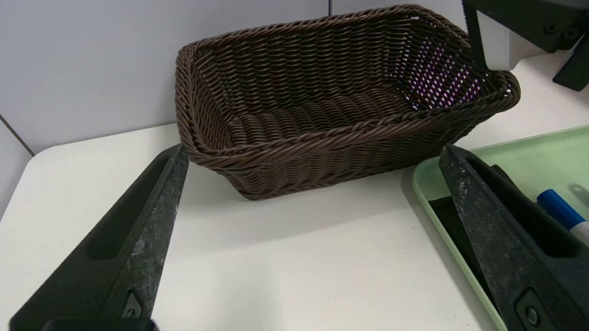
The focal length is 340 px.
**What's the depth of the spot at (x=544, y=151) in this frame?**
14.5 in

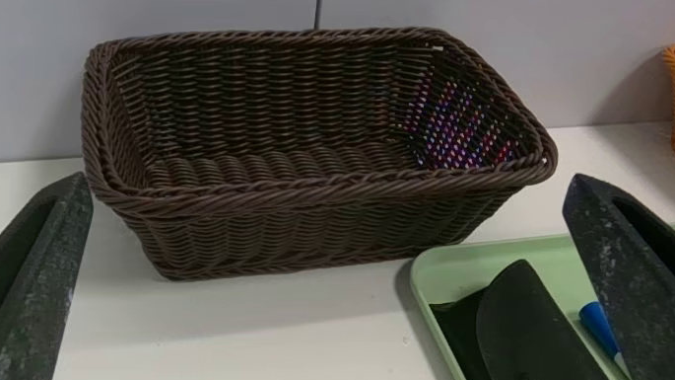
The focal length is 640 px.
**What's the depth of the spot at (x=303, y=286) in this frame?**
17.2 in

